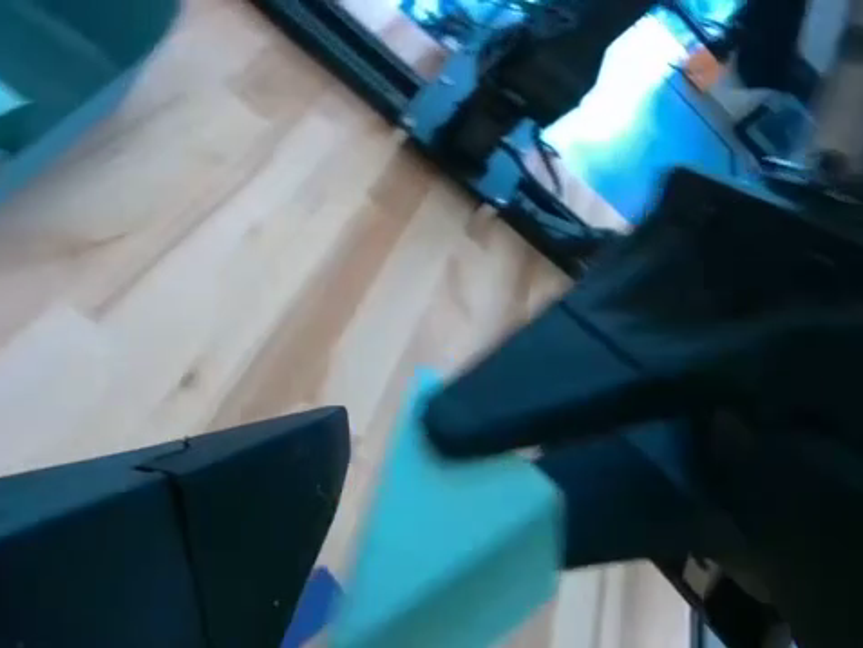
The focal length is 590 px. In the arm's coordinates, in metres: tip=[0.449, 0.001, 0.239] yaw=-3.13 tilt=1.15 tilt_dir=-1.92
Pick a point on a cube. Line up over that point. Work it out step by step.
Cube: pixel (435, 527)
Spot straight below the gripper: (532, 434)
Offset right in the picture ≈ -0.018 m
Offset up in the picture ≈ -0.021 m
Picture right, in the arm's axes = (cos(yaw), sin(yaw)) = (cos(-3.13), sin(-3.13)) = (-1.000, -0.012)
Picture up, in the arm's axes = (-sin(yaw), cos(yaw)) = (0.012, -1.000)
Move = offset right × picture right + offset up × picture up = -0.018 × (-1.000, -0.012) + (-0.021) × (0.012, -1.000) = (0.018, 0.021) m
Goal = tip + move = (0.449, 0.001) + (0.018, 0.021) = (0.467, 0.022) m
Length of the move = √(0.018² + 0.021²) = 0.028 m
Lined up before moving (within 0.02 m)? 0.028 ≥ 0.02, so no
